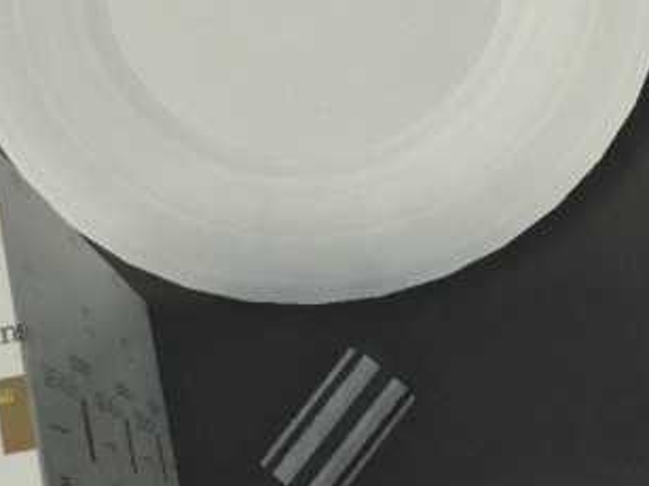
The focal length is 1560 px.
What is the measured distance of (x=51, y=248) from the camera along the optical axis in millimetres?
316

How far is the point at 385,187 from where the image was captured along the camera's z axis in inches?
18.27

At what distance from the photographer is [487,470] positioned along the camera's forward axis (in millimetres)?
458

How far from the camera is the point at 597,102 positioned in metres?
0.462
